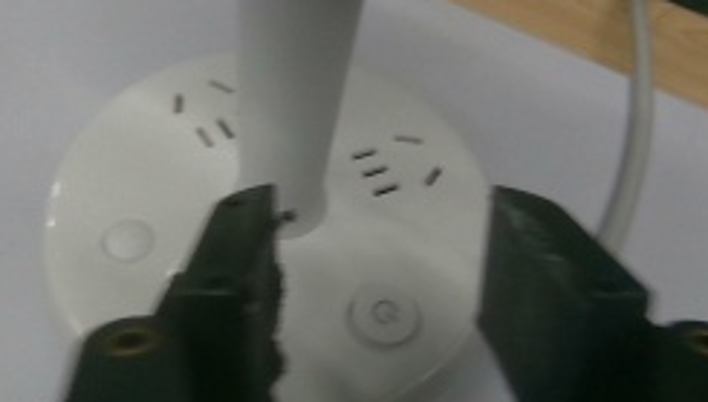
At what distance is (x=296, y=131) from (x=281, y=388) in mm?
54

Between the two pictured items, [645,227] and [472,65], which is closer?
[645,227]

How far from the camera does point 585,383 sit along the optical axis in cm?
7.6

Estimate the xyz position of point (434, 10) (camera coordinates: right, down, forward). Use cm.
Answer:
(3.3, -7.9, 26.3)

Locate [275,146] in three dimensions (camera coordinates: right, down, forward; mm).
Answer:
(-17, -11, 131)

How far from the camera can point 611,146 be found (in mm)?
233

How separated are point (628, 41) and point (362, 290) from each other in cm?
22.5

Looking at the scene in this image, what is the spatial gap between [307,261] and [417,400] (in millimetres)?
40

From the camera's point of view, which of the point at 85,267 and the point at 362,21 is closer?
the point at 85,267

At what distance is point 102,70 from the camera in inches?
8.44

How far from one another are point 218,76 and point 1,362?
95mm

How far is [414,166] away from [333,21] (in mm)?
74

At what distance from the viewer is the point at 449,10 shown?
264 millimetres

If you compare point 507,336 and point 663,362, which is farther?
point 507,336

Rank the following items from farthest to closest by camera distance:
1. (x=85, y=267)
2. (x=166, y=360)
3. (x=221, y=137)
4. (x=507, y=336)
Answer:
(x=221, y=137), (x=85, y=267), (x=507, y=336), (x=166, y=360)

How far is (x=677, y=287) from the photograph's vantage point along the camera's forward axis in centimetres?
20.1

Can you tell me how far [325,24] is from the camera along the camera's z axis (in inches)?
4.15

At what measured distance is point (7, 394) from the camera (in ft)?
0.487

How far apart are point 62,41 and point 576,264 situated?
8.00 inches

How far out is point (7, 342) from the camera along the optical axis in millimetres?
156

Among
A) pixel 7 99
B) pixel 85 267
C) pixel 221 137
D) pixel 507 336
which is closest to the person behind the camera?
pixel 507 336

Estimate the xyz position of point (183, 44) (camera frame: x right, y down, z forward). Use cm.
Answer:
(-6.3, -5.7, 22.8)

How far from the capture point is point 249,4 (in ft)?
0.348
